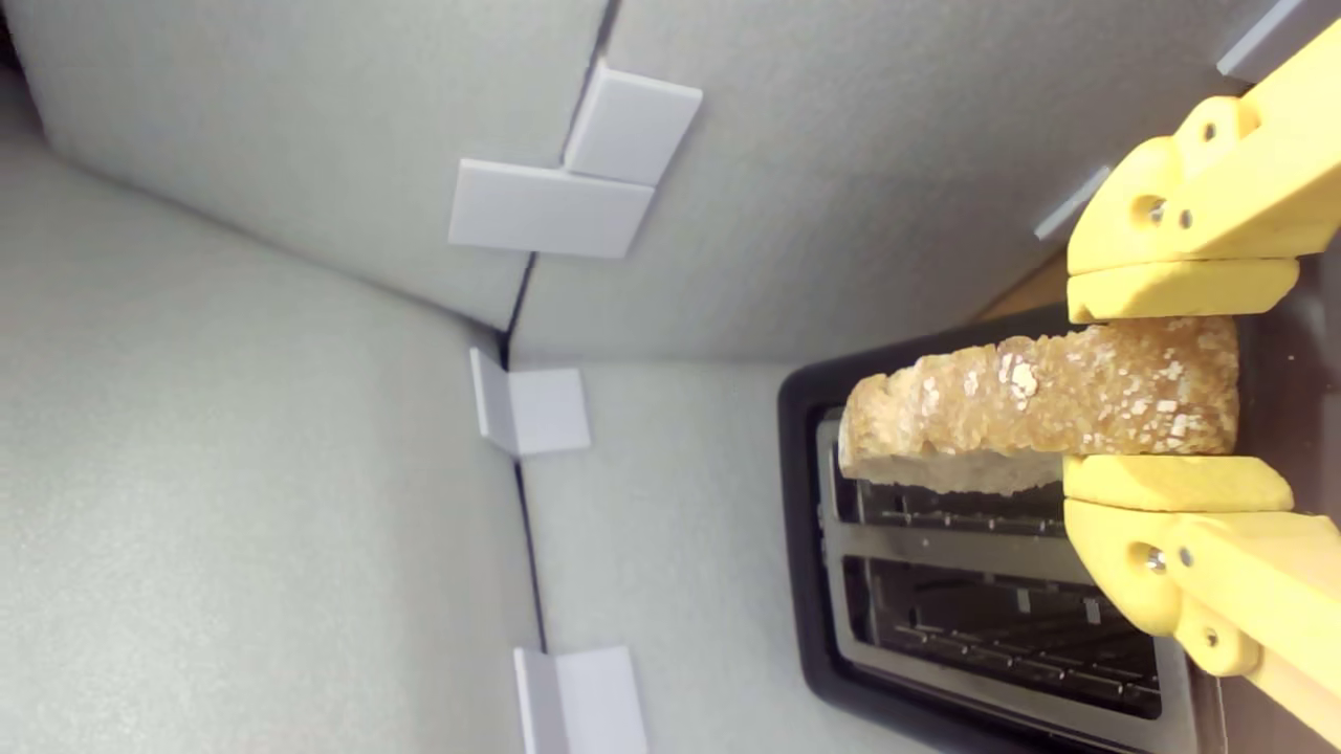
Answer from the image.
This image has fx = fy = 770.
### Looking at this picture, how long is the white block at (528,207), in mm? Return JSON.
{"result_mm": 120}

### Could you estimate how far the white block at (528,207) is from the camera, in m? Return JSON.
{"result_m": 0.492}

